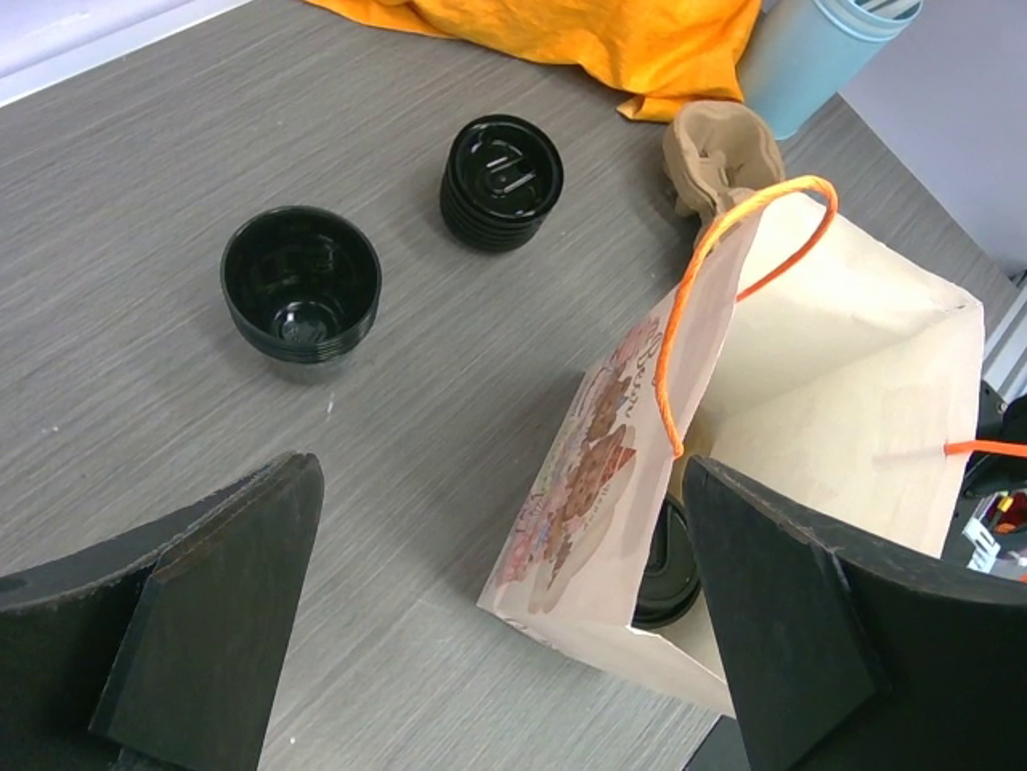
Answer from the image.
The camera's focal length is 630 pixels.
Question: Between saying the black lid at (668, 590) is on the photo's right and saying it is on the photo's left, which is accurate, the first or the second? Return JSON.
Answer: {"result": "the first"}

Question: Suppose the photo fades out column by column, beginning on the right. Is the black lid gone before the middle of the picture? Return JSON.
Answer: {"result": "yes"}

